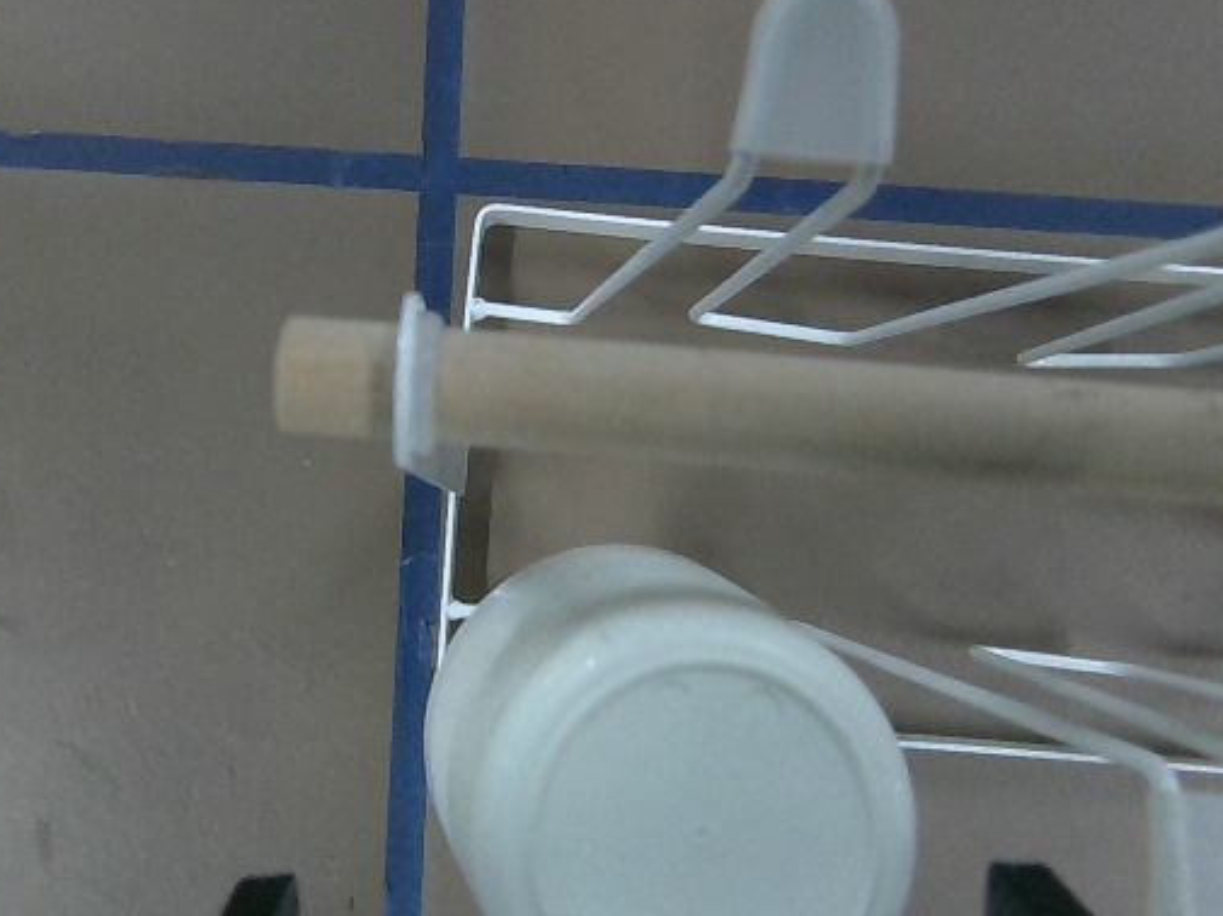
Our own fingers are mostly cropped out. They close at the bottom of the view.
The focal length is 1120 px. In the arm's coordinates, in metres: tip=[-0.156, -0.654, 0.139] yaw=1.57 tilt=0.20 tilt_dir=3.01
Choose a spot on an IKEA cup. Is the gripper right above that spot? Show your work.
IKEA cup: at (684, 866)
Where the gripper would land: (637, 903)
Offset right in the image ≈ 0.004 m
Offset up in the image ≈ 0.011 m
Image right, in the arm's axes = (cos(yaw), sin(yaw)) = (cos(1.57), sin(1.57)) = (0.001, 1.000)
Image up, in the arm's axes = (-sin(yaw), cos(yaw)) = (-1.000, 0.001)
Move = offset right · image right + offset up · image up = 0.004 · (0.001, 1.000) + 0.011 · (-1.000, 0.001) = (-0.011, 0.004) m
Goal = tip + move = (-0.156, -0.654) + (-0.011, 0.004) = (-0.167, -0.650) m
Length of the move = √((-0.011)² + 0.004²) = 0.012 m
Lined up (within 0.02 m)? 0.012 < 0.02, so yes
